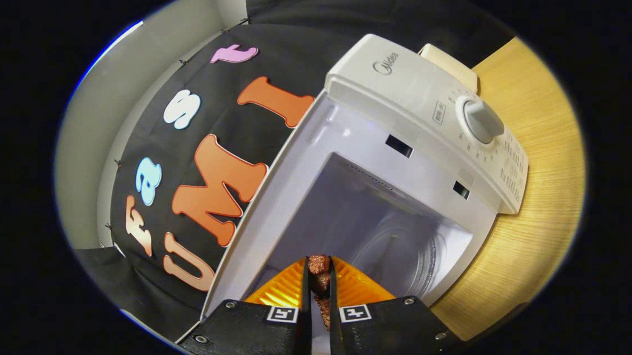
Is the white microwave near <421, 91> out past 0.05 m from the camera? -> yes
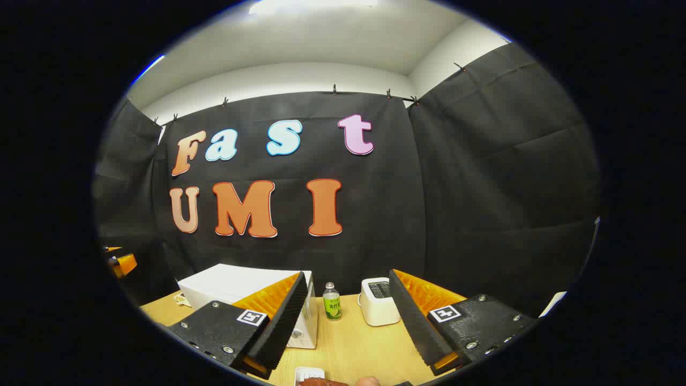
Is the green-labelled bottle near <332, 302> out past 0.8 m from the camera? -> no
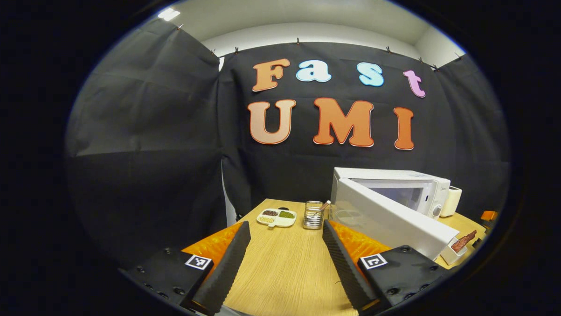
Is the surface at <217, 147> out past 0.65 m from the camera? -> yes
